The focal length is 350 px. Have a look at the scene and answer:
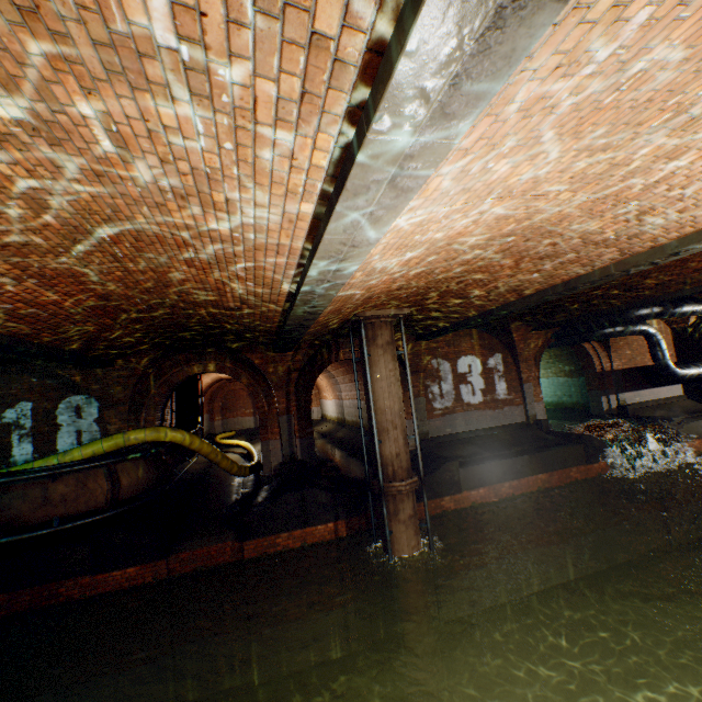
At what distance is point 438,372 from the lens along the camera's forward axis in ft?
45.6

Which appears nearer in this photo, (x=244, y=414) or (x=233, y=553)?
(x=233, y=553)

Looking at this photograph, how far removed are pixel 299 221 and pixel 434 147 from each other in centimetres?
143

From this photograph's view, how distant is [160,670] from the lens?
845 centimetres

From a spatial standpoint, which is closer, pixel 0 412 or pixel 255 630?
pixel 255 630

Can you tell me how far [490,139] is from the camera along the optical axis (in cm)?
244

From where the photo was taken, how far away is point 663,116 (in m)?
2.76

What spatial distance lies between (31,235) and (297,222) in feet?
8.62

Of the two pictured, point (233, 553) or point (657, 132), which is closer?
point (657, 132)

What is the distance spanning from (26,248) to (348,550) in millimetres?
9791

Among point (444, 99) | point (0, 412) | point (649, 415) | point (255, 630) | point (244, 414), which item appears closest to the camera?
point (444, 99)

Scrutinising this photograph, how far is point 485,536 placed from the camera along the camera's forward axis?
11109 mm

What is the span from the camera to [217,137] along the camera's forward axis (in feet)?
7.29

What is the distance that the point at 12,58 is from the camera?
174 cm

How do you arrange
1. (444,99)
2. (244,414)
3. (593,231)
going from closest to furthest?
1. (444,99)
2. (593,231)
3. (244,414)

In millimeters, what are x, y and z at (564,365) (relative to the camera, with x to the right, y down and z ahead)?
(11197, 777, 18422)

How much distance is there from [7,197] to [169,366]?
9179mm

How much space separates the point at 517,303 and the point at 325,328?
4740 mm

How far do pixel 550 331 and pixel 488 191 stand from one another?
12.9 metres

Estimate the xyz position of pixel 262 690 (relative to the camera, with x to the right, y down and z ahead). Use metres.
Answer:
(-2.21, 8.50, 8.79)

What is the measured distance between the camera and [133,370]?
33.7 feet

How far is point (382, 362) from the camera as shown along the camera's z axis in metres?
8.87

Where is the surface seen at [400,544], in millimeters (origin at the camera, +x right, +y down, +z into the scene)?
(1200, 4654, 8438)
